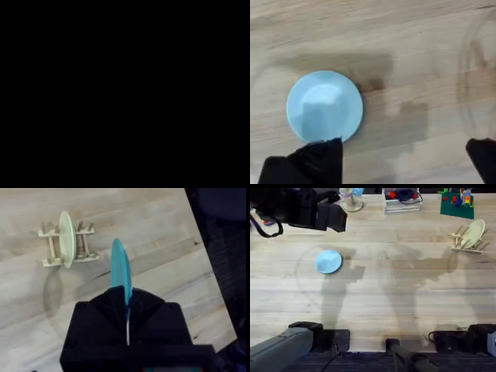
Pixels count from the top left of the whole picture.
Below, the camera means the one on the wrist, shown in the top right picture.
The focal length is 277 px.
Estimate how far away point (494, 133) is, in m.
0.445
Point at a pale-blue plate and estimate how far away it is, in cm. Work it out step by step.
Location: (325, 106)
Edges: (286, 106), (363, 106)
Apparent size = 363 − 286 = 77 px
Real size ≈ 11.6 cm
Depth = focal length × real size ÷ apparent size = 277 × 11.6 ÷ 77 = 41.7 cm
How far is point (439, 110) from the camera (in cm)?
43.6
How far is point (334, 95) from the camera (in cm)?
41.9
